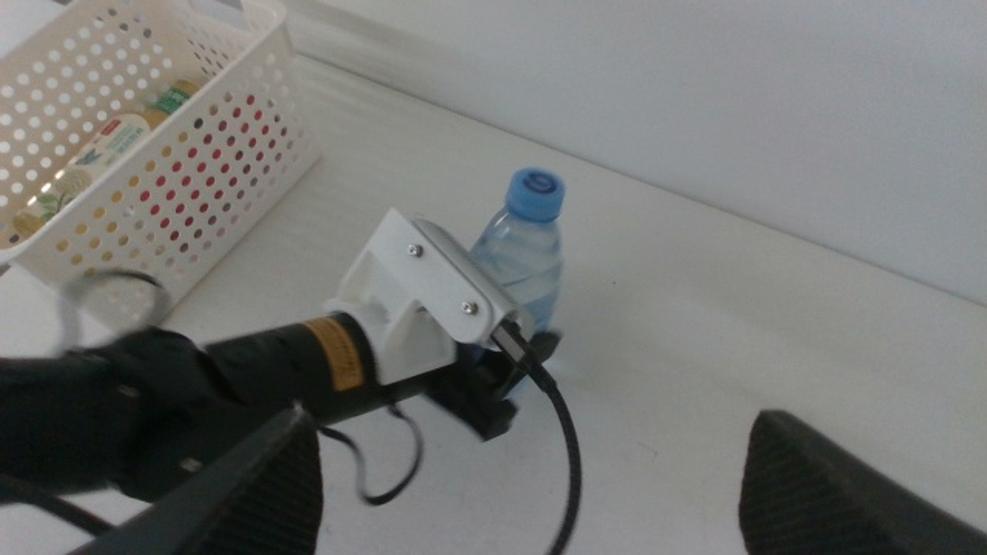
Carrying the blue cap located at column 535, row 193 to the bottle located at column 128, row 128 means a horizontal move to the left in the frame.
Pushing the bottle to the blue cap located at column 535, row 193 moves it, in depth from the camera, closer
